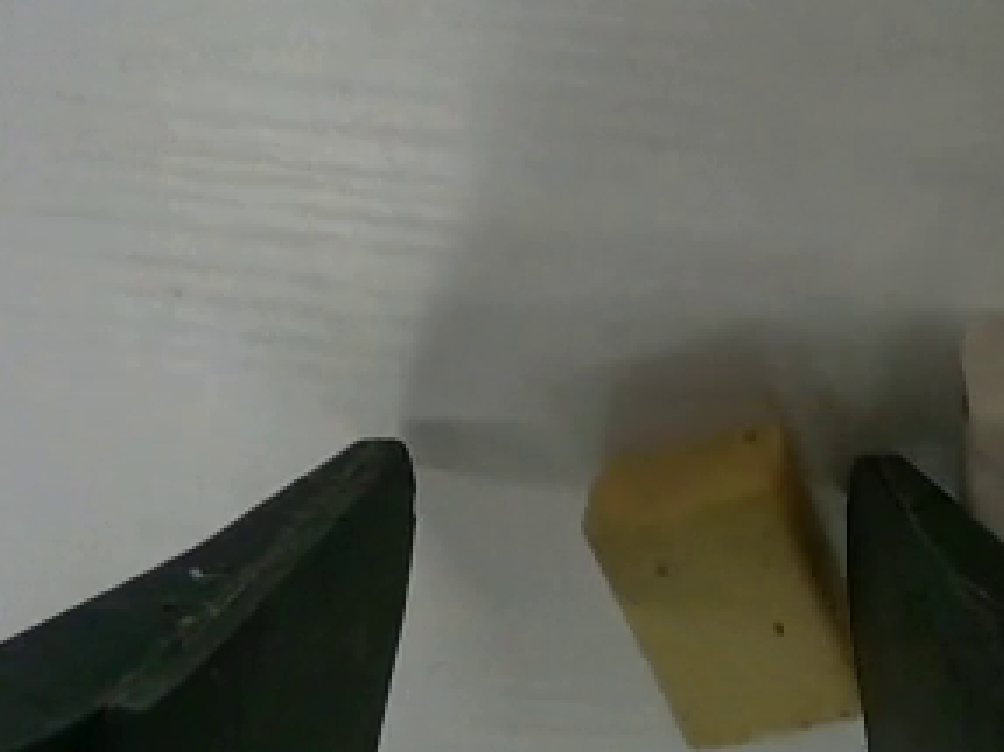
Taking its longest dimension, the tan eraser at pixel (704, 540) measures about 33 mm.
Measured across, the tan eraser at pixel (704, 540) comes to 22 mm.
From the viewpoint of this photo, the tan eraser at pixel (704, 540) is 136 mm away.
